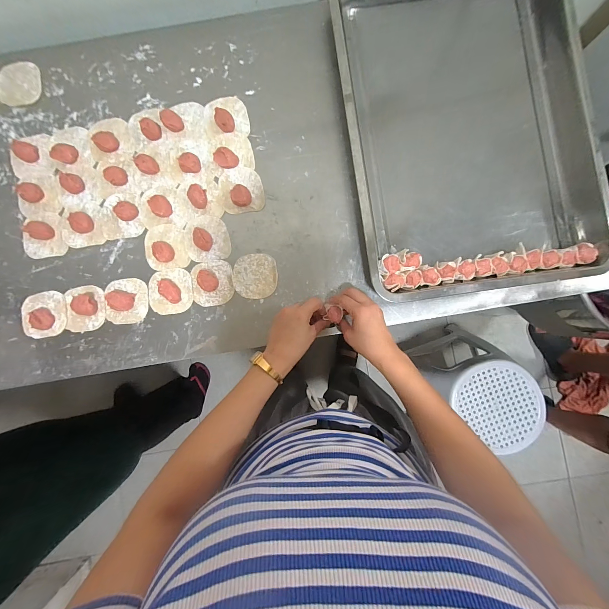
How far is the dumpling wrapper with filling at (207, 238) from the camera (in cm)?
48.0
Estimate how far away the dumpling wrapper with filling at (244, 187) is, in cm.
48.6
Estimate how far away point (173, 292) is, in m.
0.469
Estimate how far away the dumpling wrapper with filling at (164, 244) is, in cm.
47.9
